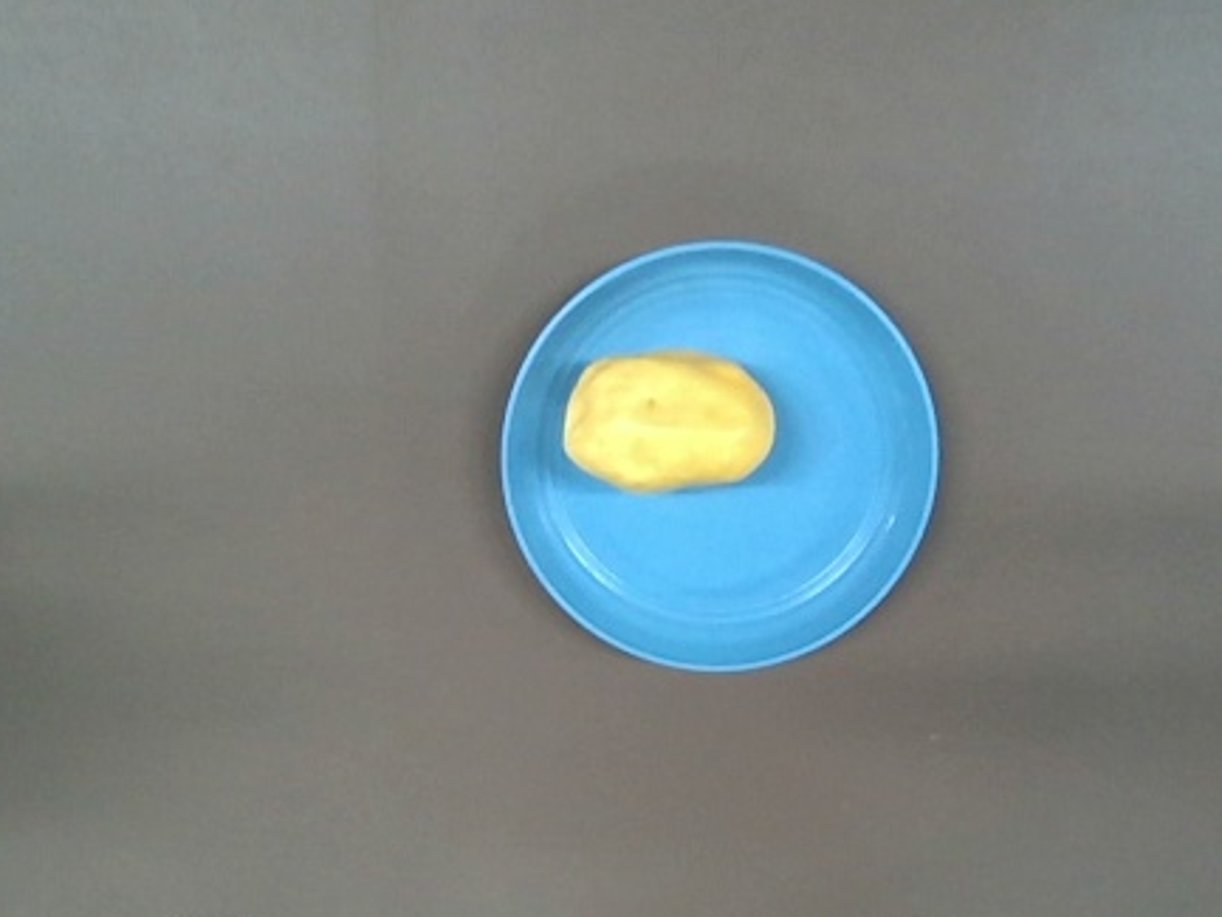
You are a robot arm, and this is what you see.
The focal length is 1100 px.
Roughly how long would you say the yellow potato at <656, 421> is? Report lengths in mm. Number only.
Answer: 89
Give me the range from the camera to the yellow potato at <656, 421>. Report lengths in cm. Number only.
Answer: 46.1
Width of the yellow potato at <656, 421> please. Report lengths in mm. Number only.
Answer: 58
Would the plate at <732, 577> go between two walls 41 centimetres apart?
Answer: yep
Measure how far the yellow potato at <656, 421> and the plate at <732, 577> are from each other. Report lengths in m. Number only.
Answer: 0.106
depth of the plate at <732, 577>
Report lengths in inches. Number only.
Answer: 21.0
